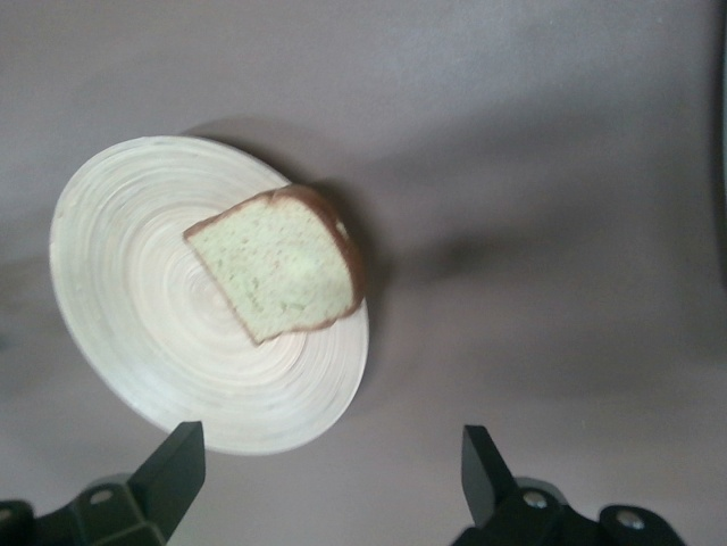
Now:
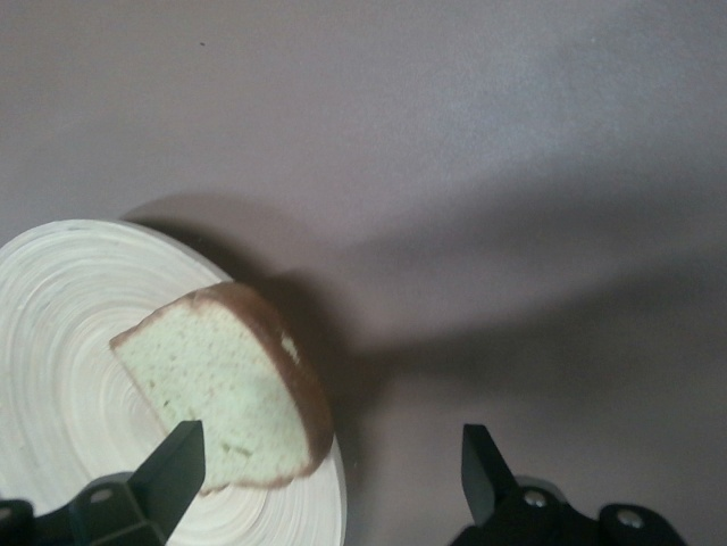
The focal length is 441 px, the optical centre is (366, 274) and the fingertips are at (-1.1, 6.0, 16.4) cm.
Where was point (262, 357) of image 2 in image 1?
[324, 235]
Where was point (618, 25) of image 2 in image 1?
[568, 13]
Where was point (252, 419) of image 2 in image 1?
[310, 280]
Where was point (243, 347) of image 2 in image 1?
[309, 229]
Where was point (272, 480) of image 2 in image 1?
[320, 323]
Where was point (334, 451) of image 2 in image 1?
[363, 304]
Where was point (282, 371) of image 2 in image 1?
[338, 244]
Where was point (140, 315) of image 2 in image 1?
[205, 212]
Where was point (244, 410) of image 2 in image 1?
[304, 274]
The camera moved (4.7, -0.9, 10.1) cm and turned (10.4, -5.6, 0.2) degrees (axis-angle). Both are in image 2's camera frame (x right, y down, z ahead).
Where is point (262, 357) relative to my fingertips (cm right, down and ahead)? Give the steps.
In image 1: (324, 235)
Lens distortion: small
Corrected for the turn = (324, 235) rotated by (-10.4, 5.6, -0.2) degrees = (367, 315)
Shift in x = 367 - 262 = 105 px
Pixels from centre = 367 - 366 = 1 px
Depth = (focal length × move right - pixels from centre × move ahead) / shift = (441 × 4.7 - 1 × 10.1) / 105 = (2072.7 - 10.1) / 105 = 2062.6 / 105 = 19.6 cm
Right of the camera = (x - centre x) × depth / focal length = (262 - 366) × 19.6 / 441 = -4.6 cm
Down from the camera = (y - centre y) × depth / focal length = (357 - 274) × 19.6 / 441 = 3.7 cm
Offset = (right, down, depth) - fingertips = (-4.6, 3.7, 19.6) - (-1.1, 6.0, 16.4) = (-3.5, -2.3, 3.2) cm
Would closing now pinch that exact spot? no
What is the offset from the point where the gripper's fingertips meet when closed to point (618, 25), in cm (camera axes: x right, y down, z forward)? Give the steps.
In image 1: (568, 13)
Lens distortion: small
Corrected for the turn = (568, 13) rotated by (-10.4, 5.6, -0.2) degrees = (602, 101)
Shift in y = 101 - 25 = 76 px
Pixels from centre = 101 - 274 = -173 px
Depth = (focal length × move down - pixels from centre × move ahead) / shift = (441 × (-0.9) - (-173) × 10.1) / 76 = (-396.9 - (-1747.3)) / 76 = 1350.4 / 76 = 17.8 cm
Right of the camera ≈ 10.3 cm
Down from the camera ≈ -10.2 cm
Offset = (right, down, depth) - fingertips = (10.3, -10.2, 17.8) - (-1.1, 6.0, 16.4) = (11.4, -16.2, 1.4) cm
Would closing now pinch that exact spot? no
